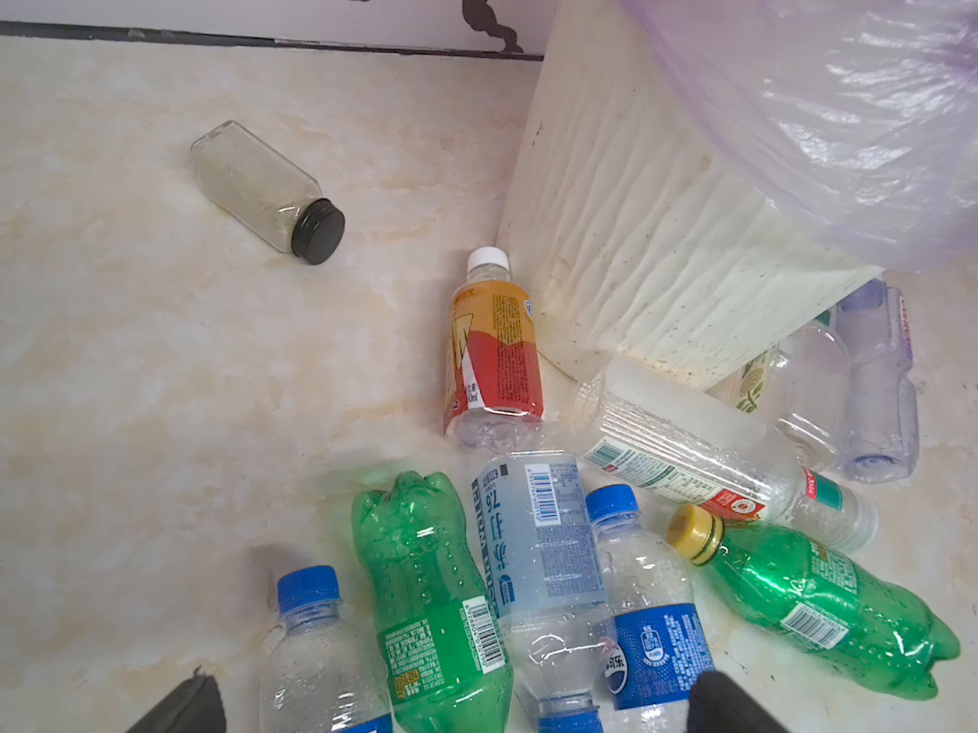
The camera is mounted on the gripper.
> Is `depth(the black lid seen at (319, 225)) - depth(the green bottle seen at (449, 670))` negative or positive?
positive
> Rebuilding this photo as paper cutout layers, should the black lid seen at (319, 225) be placed behind the green bottle seen at (449, 670)?
yes
